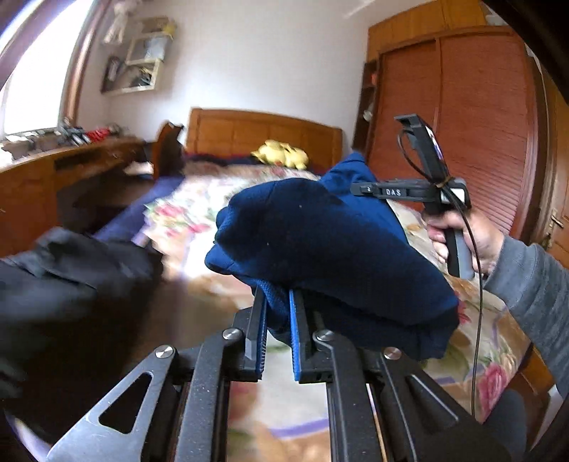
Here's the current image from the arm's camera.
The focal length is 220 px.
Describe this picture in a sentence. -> In a bedroom with wooden furniture, dark blue cloth is held up by black grippers over a bed with a floral cover, while a hand on the right holds another black gripper device.
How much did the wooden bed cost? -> The photo can't tell me what the bed cost.
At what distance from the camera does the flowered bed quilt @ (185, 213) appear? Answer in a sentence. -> From where the picture was taken, the flowered bed quilt @ (185, 213) is about 0.69 m away.
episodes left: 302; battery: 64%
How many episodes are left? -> There are 302 episodes left.
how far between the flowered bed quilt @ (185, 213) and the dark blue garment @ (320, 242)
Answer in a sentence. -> From the flowered bed quilt @ (185, 213) to the dark blue garment @ (320, 242) it is 0.67 m.
